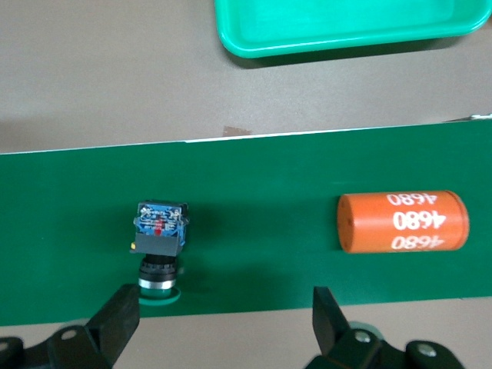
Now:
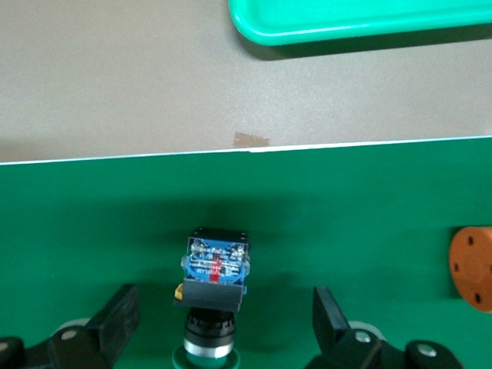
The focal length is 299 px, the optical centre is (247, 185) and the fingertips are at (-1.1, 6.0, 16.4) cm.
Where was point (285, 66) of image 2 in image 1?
[263, 73]
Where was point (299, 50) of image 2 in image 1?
[273, 60]
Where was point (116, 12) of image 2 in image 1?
[127, 32]
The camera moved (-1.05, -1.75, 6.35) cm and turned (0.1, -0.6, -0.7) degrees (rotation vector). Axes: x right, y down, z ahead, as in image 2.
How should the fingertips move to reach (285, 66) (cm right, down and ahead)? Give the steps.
In image 1: (263, 73)
Lens distortion: small
Corrected for the turn = (263, 73) rotated by (-0.1, 0.6, 0.7) degrees = (267, 74)
Disparity in x = 267 - 285 = -18 px
Pixels from centre = 267 - 247 = 20 px
Depth = (focal length * move right - pixels from centre * move ahead) / disparity = (299 * (-1.05) - 20 * 6.35) / (-18) = (-313.95 - 127) / (-18) = -440.95 / (-18) = 24.5 cm
Right of the camera = (x - centre x) * depth / focal length = (285 - 247) * 24.5 / 299 = 3.1 cm
Down from the camera = (y - centre y) * depth / focal length = (66 - 185) * 24.5 / 299 = -9.8 cm
From the fingertips = (right, down, depth) - fingertips = (3.1, -9.8, 24.5) - (-1.1, 6.0, 16.4) = (4.2, -15.8, 8.1) cm
Between the fingers? no
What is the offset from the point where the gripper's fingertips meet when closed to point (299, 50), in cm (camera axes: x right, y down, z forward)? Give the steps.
In image 1: (273, 60)
Lens distortion: small
Corrected for the turn = (273, 60) rotated by (-0.1, 0.6, 0.7) degrees = (278, 61)
Disparity in x = 278 - 299 = -21 px
Pixels from centre = 278 - 247 = 31 px
Depth = (focal length * move right - pixels from centre * move ahead) / disparity = (299 * (-1.05) - 31 * 6.35) / (-21) = (-313.95 - 196.85) / (-21) = -510.8 / (-21) = 24.3 cm
Right of the camera = (x - centre x) * depth / focal length = (299 - 247) * 24.3 / 299 = 4.2 cm
Down from the camera = (y - centre y) * depth / focal length = (50 - 185) * 24.3 / 299 = -11.0 cm
From the fingertips = (right, down, depth) - fingertips = (4.2, -11.0, 24.3) - (-1.1, 6.0, 16.4) = (5.3, -17.0, 7.9) cm
Between the fingers? no
